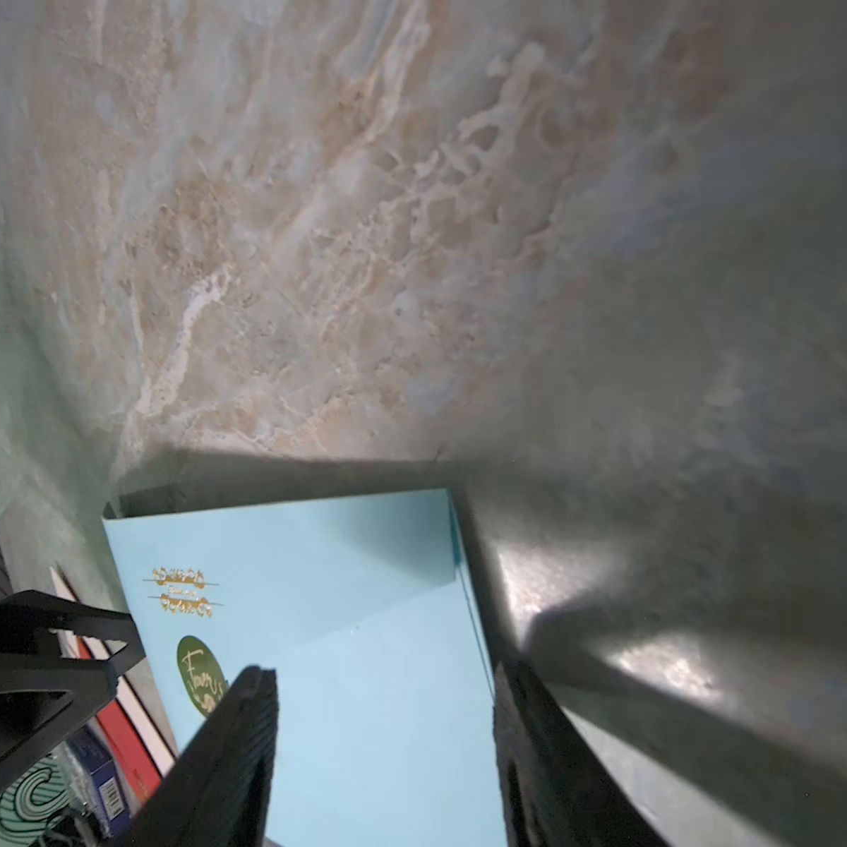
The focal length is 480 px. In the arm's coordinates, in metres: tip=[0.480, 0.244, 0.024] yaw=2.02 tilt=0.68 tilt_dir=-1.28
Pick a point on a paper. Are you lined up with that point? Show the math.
Paper: pixel (345, 586)
Spot straight below the gripper: (424, 636)
Error right in the image: about -0.024 m
Error up in the image: about 0.001 m
Image right, in the arm's axes = (cos(yaw), sin(yaw)) = (cos(2.02), sin(2.02)) = (-0.434, 0.901)
Image up, in the arm's axes = (-sin(yaw), cos(yaw)) = (-0.901, -0.434)
Move = error right * image right + error up * image up = -0.024 * (-0.434, 0.901) + 0.001 * (-0.901, -0.434) = (0.010, -0.022) m
Target = tip + move = (0.480, 0.244) + (0.010, -0.022) = (0.490, 0.222) m
Distance to move = sqrt(0.010^2 + (-0.022)^2) = 0.024 m
Lined up (within 0.02 m)? 0.024 >= 0.02, so no
